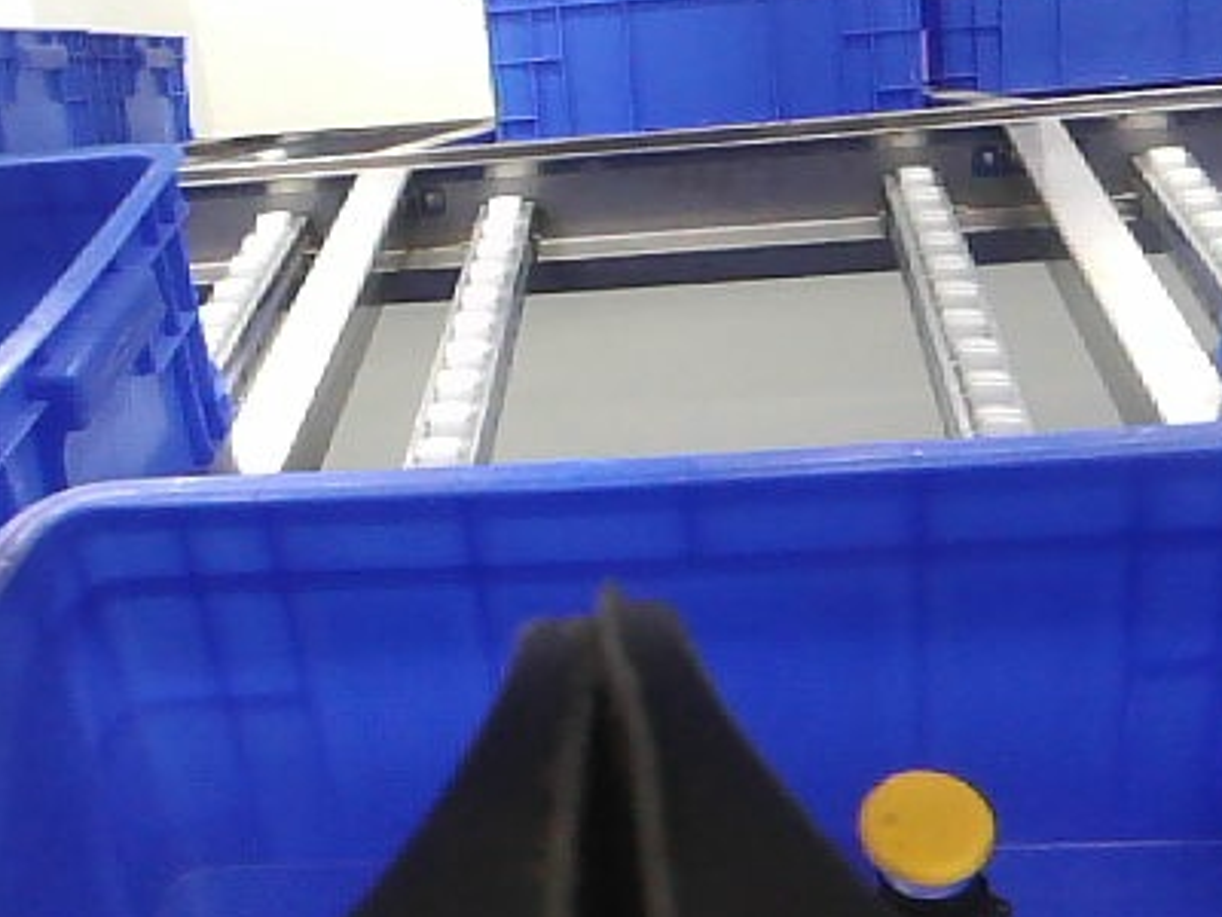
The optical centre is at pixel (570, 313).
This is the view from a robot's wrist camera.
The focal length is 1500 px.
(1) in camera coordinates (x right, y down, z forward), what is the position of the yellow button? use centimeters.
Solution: (10.2, 14.6, 43.7)
